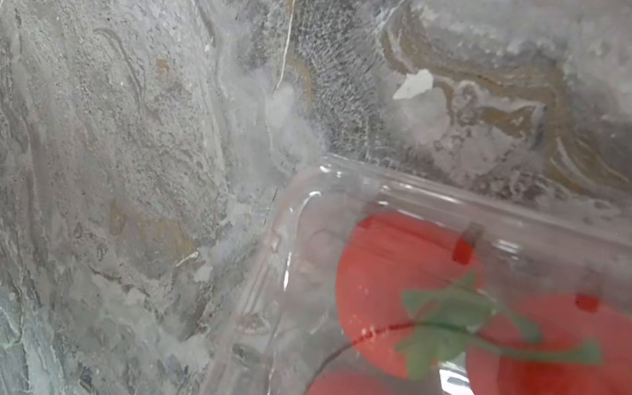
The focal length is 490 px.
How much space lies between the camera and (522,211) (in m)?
0.14

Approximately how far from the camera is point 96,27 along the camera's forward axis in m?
0.23

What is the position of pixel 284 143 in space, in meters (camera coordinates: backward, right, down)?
(-0.178, -0.013, -0.019)

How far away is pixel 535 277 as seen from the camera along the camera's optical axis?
0.14m

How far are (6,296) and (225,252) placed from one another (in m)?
0.19

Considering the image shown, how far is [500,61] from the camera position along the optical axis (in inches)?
5.45

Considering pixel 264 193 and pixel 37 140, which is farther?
pixel 37 140

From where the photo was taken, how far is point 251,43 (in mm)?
182

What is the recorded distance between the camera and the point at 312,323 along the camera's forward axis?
0.586 ft

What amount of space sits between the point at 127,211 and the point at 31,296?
0.10m

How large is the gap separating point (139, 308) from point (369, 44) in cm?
15.6

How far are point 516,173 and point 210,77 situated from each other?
0.12 meters

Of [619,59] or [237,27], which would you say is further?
[237,27]

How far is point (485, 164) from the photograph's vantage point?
0.14 metres

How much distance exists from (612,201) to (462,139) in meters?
0.04

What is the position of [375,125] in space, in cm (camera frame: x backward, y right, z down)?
(-15.9, 1.9, -2.3)

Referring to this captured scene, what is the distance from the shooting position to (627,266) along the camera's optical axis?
0.423 feet

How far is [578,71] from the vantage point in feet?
0.42

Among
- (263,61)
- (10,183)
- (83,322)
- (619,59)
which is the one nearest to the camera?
(619,59)

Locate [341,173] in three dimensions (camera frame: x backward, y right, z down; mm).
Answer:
(-167, 8, -8)

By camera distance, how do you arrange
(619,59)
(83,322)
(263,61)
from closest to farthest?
1. (619,59)
2. (263,61)
3. (83,322)

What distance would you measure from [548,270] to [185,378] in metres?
0.15
